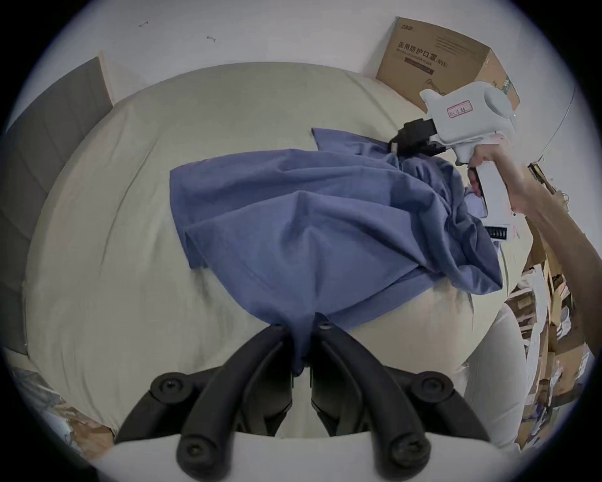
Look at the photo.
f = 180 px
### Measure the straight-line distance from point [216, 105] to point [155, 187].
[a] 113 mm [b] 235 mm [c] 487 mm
b

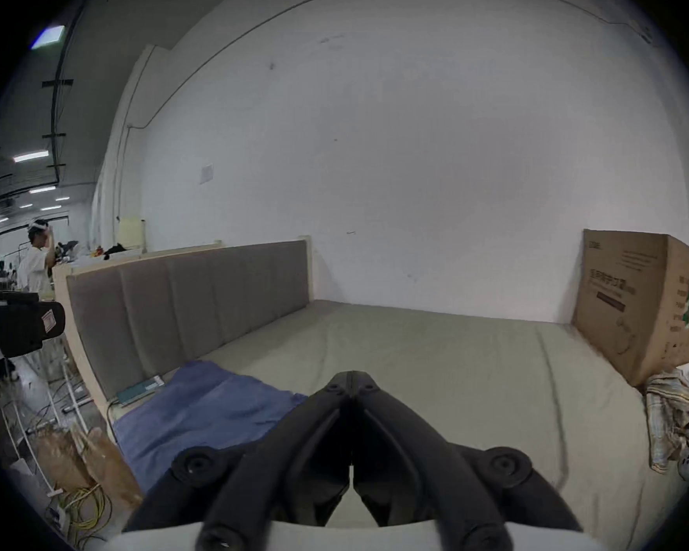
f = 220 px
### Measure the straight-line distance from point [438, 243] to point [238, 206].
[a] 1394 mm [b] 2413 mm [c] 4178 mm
a

